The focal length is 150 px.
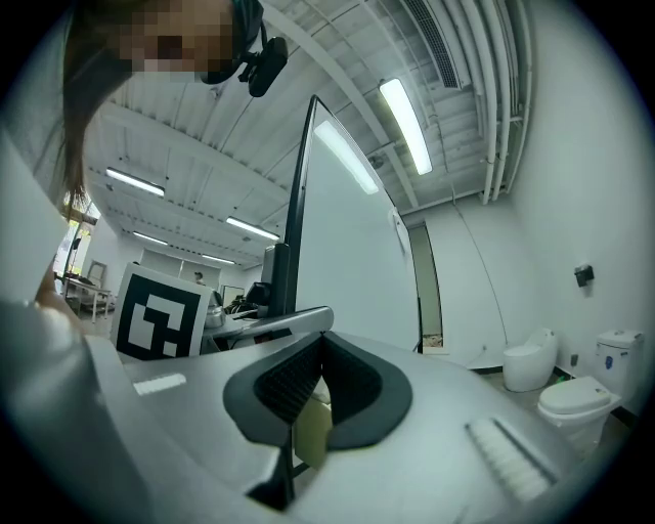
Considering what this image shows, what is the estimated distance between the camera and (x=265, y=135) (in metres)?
1.354

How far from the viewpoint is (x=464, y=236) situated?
1822 mm

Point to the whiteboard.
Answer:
(348, 256)

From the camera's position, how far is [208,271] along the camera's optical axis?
461.6 cm

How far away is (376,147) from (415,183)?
0.880 m

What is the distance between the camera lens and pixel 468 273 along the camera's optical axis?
1699mm

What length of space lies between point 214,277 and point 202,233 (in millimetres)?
1955

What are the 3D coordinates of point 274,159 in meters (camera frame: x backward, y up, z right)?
(-1.670, 1.213, -0.640)

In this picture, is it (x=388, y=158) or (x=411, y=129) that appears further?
(x=388, y=158)

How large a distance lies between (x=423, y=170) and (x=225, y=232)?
415.6 cm

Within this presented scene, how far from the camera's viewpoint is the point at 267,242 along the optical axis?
3803mm

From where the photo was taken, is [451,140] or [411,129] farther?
[451,140]

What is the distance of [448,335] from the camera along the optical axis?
168.2 cm

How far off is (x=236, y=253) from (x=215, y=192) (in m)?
2.738

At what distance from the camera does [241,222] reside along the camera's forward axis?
2.465 meters

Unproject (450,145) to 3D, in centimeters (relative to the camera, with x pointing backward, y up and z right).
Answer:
(-129.2, 131.9, 146.5)

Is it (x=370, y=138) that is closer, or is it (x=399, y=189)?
(x=370, y=138)

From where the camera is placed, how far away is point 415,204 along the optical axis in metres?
2.177
